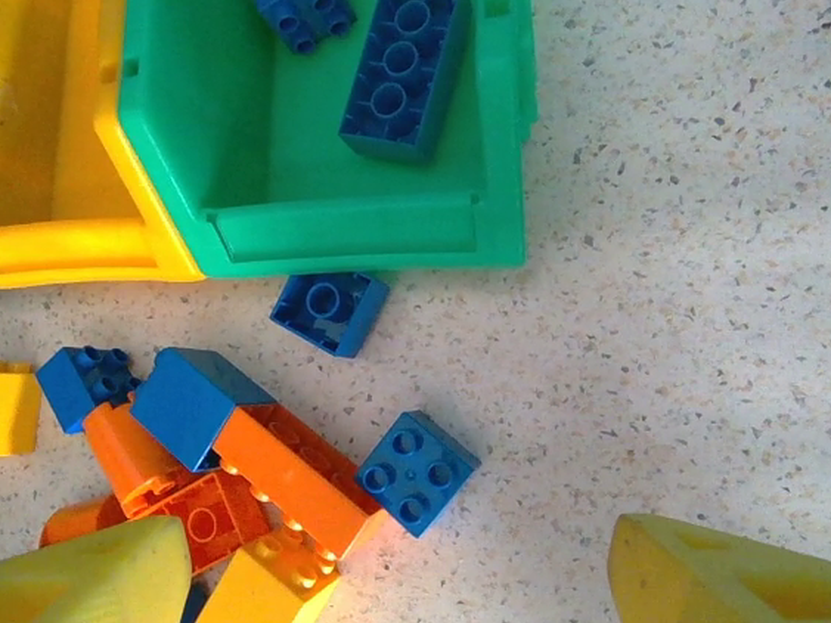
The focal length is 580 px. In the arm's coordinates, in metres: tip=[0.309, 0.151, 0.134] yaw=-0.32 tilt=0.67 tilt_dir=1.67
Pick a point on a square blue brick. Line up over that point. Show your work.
Square blue brick: pixel (416, 474)
Spot straight below the gripper: (501, 471)
Error right in the image: about -0.026 m
Error up in the image: about 0.000 m
Image right, in the arm's axes = (cos(yaw), sin(yaw)) = (cos(-0.32), sin(-0.32)) = (0.949, -0.315)
Image up, in the arm's axes = (-sin(yaw), cos(yaw)) = (0.315, 0.949)
Move = error right * image right + error up * image up = -0.026 * (0.949, -0.315) + 0.000 * (0.315, 0.949) = (-0.025, 0.008) m
New position = tip + move = (0.309, 0.151) + (-0.025, 0.008) = (0.284, 0.159) m
Length of the move = sqrt((-0.025)^2 + 0.008^2) = 0.026 m
Lined up before the move (within 0.02 m)? 0.026 >= 0.02, so no
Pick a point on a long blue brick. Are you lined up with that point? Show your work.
Long blue brick: pixel (402, 67)
Spot straight below the gripper: (501, 471)
Error right in the image: about -0.029 m
Error up in the image: about 0.150 m
Image right, in the arm's axes = (cos(yaw), sin(yaw)) = (cos(-0.32), sin(-0.32)) = (0.949, -0.315)
Image up, in the arm's axes = (-sin(yaw), cos(yaw)) = (0.315, 0.949)
Move = error right * image right + error up * image up = -0.029 * (0.949, -0.315) + 0.150 * (0.315, 0.949) = (0.020, 0.151) m
New position = tip + move = (0.309, 0.151) + (0.020, 0.151) = (0.329, 0.302) m
Length of the move = sqrt(0.020^2 + 0.151^2) = 0.152 m
Lined up (within 0.02 m)? 0.152 >= 0.02, so no
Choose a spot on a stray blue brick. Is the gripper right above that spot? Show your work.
Stray blue brick: pixel (329, 310)
Spot straight below the gripper: (501, 471)
Error right in the image: about -0.060 m
Error up in the image: about 0.059 m
Image right, in the arm's axes = (cos(yaw), sin(yaw)) = (cos(-0.32), sin(-0.32)) = (0.949, -0.315)
Image up, in the arm's axes = (-sin(yaw), cos(yaw)) = (0.315, 0.949)
Move = error right * image right + error up * image up = -0.060 * (0.949, -0.315) + 0.059 * (0.315, 0.949) = (-0.038, 0.075) m
New position = tip + move = (0.309, 0.151) + (-0.038, 0.075) = (0.271, 0.226) m
Length of the move = sqrt((-0.038)^2 + 0.075^2) = 0.084 m
Lined up (within 0.02 m)? 0.084 >= 0.02, so no
